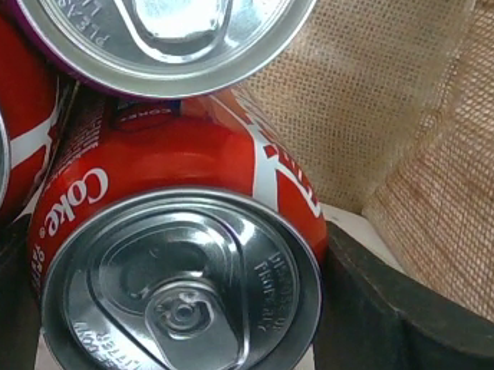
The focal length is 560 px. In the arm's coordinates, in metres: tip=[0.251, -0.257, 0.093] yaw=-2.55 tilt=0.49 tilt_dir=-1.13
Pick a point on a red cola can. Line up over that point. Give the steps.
Red cola can: at (177, 228)
Where the gripper would land: (174, 229)
Gap right in the image ≈ -0.003 m
Gap up in the image ≈ 0.025 m
Image right, in the arm's axes = (cos(yaw), sin(yaw)) = (cos(-2.55), sin(-2.55)) = (-0.830, -0.558)
Image up, in the arm's axes = (-sin(yaw), cos(yaw)) = (0.558, -0.830)
Move = gap right × image right + gap up × image up = -0.003 × (-0.830, -0.558) + 0.025 × (0.558, -0.830) = (0.016, -0.019) m
Goal = tip + move = (0.251, -0.257) + (0.016, -0.019) = (0.267, -0.276) m
Distance to move = √(0.016² + (-0.019)²) = 0.025 m
Lined up to begin with (within 0.02 m)? 0.025 ≥ 0.02, so no
